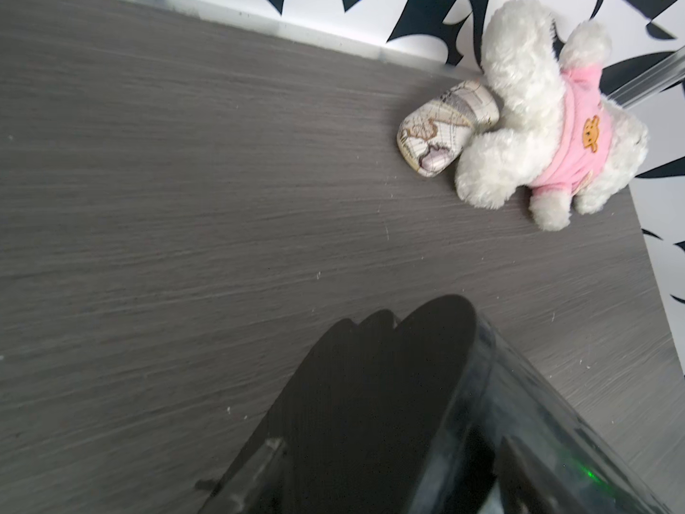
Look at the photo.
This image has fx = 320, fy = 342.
**Would it be a mistake to describe the patterned roll at <437, 130> as being to the left of the white plush toy at <567, 144> in this photo?
a: no
b: yes**
a

**Is the horizontal gap from the white plush toy at <567, 144> to the right edge bigger than half the image width?
a: no
b: yes**
a

